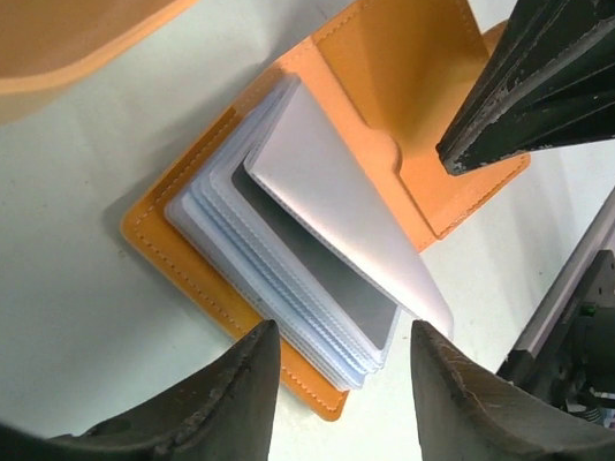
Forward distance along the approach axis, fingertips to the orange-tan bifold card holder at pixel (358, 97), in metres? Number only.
0.090
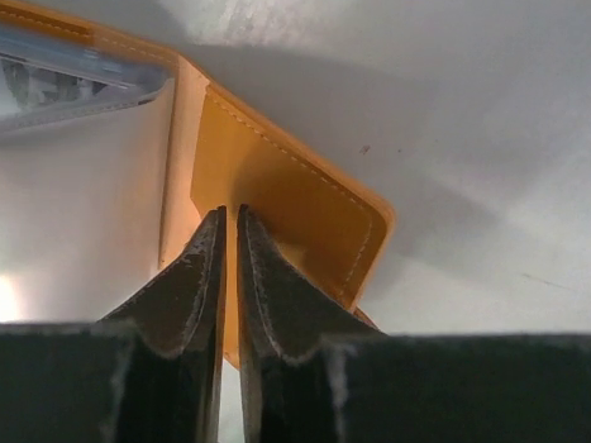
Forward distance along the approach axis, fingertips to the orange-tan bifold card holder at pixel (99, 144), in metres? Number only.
0.011
